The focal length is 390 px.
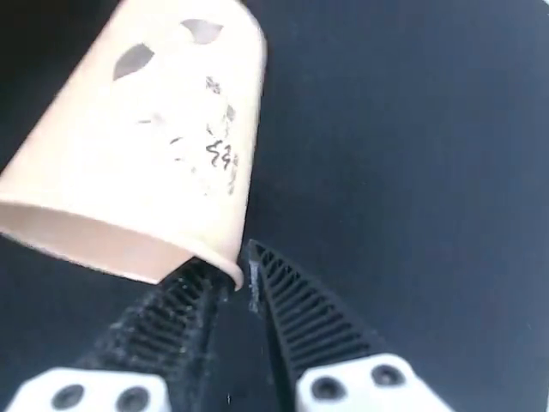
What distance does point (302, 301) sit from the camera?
0.346 ft

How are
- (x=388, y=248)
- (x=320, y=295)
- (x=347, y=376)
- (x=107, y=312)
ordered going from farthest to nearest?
1. (x=388, y=248)
2. (x=107, y=312)
3. (x=320, y=295)
4. (x=347, y=376)

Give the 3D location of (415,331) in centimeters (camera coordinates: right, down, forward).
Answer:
(9.8, 8.8, 26.3)

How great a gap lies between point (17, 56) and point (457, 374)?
0.32 metres

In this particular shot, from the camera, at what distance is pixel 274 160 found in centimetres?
22.0

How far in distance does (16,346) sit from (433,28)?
305mm

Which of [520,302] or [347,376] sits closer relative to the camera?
[347,376]

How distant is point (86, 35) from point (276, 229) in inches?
5.22

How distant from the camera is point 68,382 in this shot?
0.249 ft

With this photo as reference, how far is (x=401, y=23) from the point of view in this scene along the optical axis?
0.859 feet

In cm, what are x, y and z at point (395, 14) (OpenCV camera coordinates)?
(8.3, -12.3, 25.9)

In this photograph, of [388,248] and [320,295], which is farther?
[388,248]

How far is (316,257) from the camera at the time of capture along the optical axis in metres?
0.23

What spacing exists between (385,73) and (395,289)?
14.2cm

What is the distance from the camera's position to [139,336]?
92mm

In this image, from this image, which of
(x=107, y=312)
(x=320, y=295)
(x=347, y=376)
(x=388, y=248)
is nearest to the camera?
(x=347, y=376)

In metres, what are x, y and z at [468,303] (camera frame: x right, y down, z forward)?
(0.144, 0.074, 0.282)

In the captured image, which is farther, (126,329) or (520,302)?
(520,302)

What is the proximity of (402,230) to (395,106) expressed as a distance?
0.08 m

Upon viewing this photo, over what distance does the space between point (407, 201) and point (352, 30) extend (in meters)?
0.12

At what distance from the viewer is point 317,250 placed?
0.23 metres

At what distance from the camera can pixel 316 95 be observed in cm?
23.4

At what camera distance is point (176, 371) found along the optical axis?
0.09 meters
